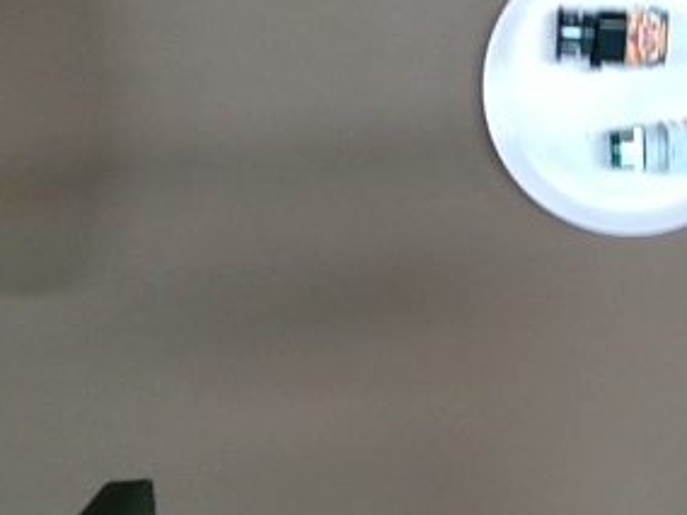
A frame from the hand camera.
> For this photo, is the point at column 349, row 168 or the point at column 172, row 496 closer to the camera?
The point at column 349, row 168.
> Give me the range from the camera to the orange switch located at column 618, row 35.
550 millimeters.
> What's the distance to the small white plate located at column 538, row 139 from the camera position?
580 millimeters.
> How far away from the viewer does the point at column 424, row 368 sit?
643 millimeters.
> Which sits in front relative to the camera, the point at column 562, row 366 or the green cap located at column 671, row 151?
The green cap located at column 671, row 151.
